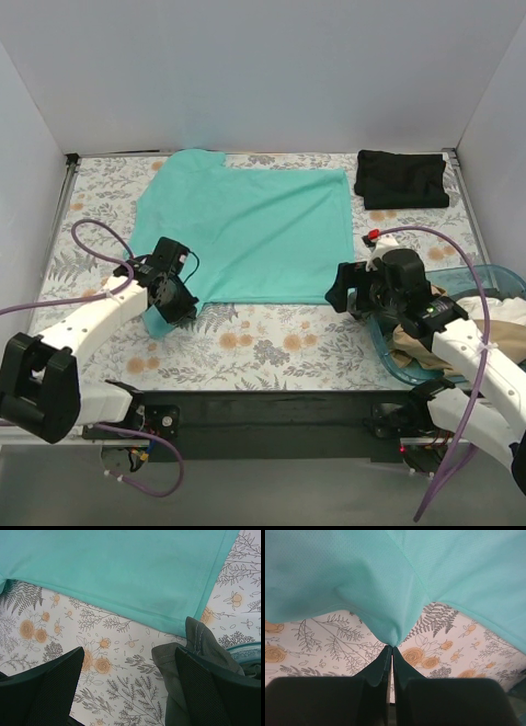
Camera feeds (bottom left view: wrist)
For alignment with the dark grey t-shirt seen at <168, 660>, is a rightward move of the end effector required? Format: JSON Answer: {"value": true}
